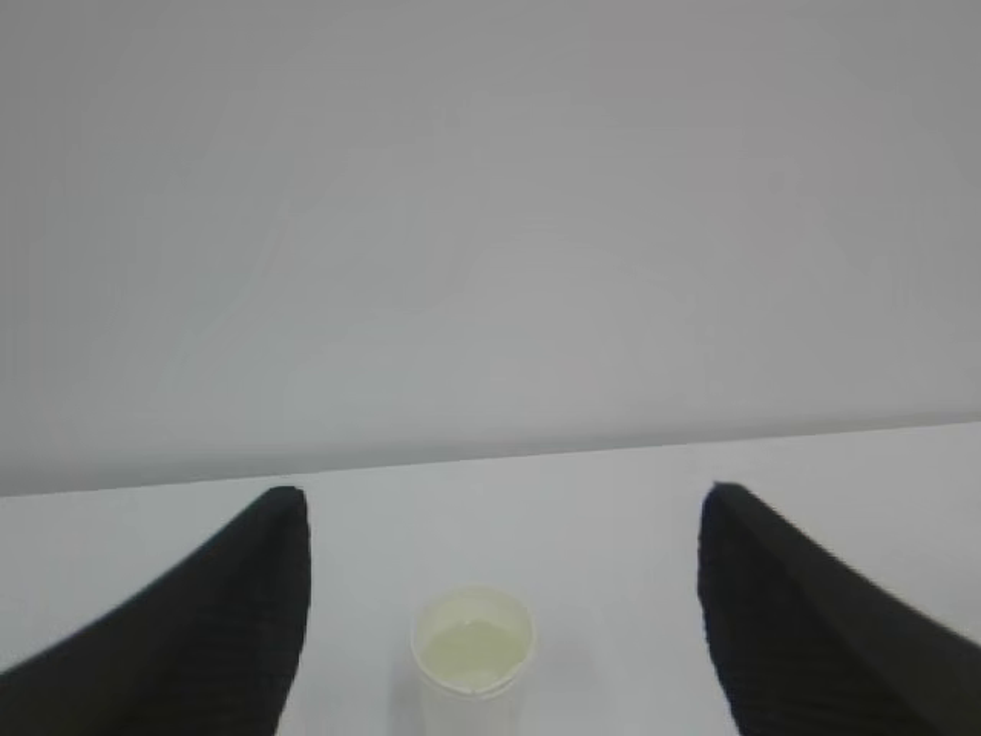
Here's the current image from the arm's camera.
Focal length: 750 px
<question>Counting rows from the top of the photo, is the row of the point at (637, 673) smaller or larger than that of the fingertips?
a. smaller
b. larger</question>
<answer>b. larger</answer>
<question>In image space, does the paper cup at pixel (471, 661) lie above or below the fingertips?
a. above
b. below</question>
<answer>b. below</answer>
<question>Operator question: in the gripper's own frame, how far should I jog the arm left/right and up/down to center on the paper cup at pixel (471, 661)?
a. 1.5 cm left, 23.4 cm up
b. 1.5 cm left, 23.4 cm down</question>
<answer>b. 1.5 cm left, 23.4 cm down</answer>
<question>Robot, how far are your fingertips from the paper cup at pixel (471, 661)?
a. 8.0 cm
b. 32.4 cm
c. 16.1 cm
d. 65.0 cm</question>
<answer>b. 32.4 cm</answer>
